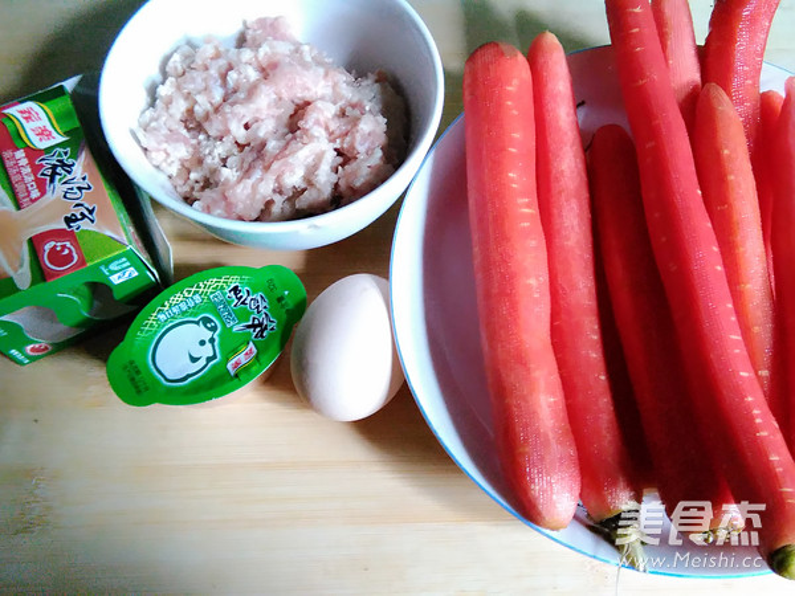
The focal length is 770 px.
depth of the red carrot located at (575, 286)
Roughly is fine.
29 cm

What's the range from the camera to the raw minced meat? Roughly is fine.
29 cm

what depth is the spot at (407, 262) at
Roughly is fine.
30 cm

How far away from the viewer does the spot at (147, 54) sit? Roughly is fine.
30 cm

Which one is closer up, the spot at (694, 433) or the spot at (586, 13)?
the spot at (694, 433)

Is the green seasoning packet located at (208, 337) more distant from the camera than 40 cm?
no

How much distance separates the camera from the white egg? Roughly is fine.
28 cm

